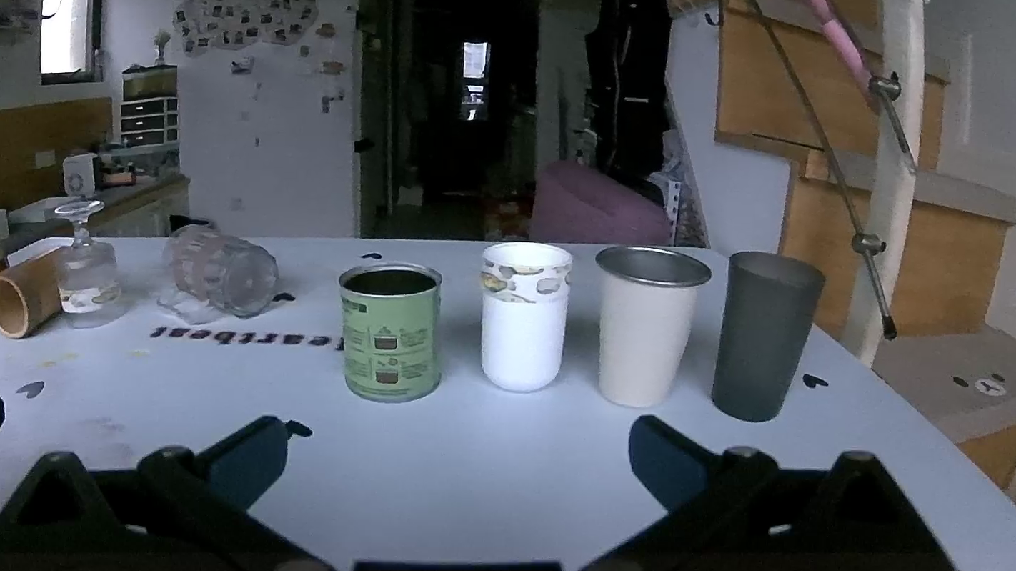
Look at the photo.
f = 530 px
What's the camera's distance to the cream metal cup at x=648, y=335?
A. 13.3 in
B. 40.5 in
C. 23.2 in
A. 13.3 in
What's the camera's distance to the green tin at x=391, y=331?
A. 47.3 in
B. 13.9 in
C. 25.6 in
B. 13.9 in
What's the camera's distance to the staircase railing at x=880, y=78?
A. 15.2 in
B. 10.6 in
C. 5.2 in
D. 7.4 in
A. 15.2 in
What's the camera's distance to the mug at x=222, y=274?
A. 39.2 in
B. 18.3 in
B. 18.3 in
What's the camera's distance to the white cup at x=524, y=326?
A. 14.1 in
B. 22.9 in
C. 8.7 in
A. 14.1 in
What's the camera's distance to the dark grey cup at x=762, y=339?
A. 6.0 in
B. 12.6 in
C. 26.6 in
B. 12.6 in
